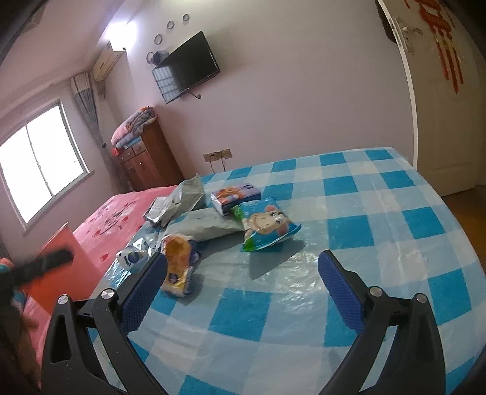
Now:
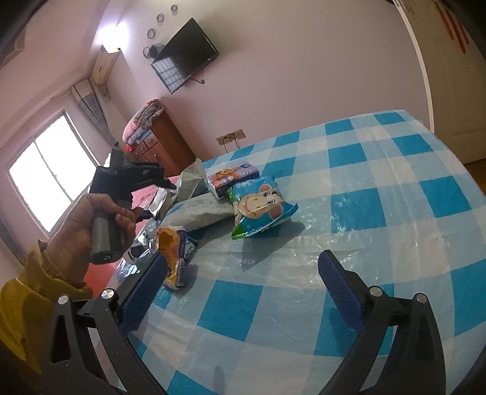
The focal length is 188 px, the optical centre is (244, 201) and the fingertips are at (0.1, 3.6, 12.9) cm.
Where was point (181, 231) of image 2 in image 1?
[192, 240]
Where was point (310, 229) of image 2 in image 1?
[310, 246]
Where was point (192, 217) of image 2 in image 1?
[200, 228]
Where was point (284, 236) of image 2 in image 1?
[288, 251]
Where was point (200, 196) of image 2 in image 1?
[201, 210]
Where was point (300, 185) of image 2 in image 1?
[299, 208]
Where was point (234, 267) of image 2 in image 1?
[242, 277]
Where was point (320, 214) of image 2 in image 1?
[318, 234]
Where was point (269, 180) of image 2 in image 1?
[273, 202]
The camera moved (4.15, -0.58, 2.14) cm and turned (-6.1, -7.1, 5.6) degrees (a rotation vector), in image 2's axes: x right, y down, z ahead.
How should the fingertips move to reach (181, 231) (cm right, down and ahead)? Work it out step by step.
Same point in image 1: (192, 240)
Lens distortion: small
Corrected for the turn = (192, 240) rotated by (6.1, 7.1, -5.6) degrees = (220, 222)
Disparity in x = 220 − 181 = 39 px
Pixels from centre = 220 − 244 = -24 px
Depth = (focal length × move right − pixels from centre × move ahead) / disparity = (188 × 4.15 − (-24) × 2.14) / 39 = (780.2 − (-51.36)) / 39 = 831.56 / 39 = 21.3 cm
Right of the camera ≈ -7.6 cm
Down from the camera ≈ 3.5 cm
From the fingertips = (right, down, depth) − fingertips = (-7.6, 3.5, 21.3) − (0.1, 3.6, 12.9) = (-7.7, -0.1, 8.4) cm
Between the fingers? no
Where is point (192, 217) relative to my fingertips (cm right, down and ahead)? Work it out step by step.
Same point in image 1: (200, 228)
Lens distortion: small
Corrected for the turn = (200, 228) rotated by (6.1, 7.1, -5.6) degrees = (226, 210)
Disparity in x = 226 − 192 = 34 px
Pixels from centre = 226 − 244 = -18 px
Depth = (focal length × move right − pixels from centre × move ahead) / disparity = (188 × 4.15 − (-18) × 2.14) / 34 = (780.2 − (-38.52)) / 34 = 818.72 / 34 = 24.1 cm
Right of the camera ≈ -6.9 cm
Down from the camera ≈ 2.1 cm
From the fingertips = (right, down, depth) − fingertips = (-6.9, 2.1, 24.1) − (0.1, 3.6, 12.9) = (-7.0, -1.5, 11.2) cm
Between the fingers? no
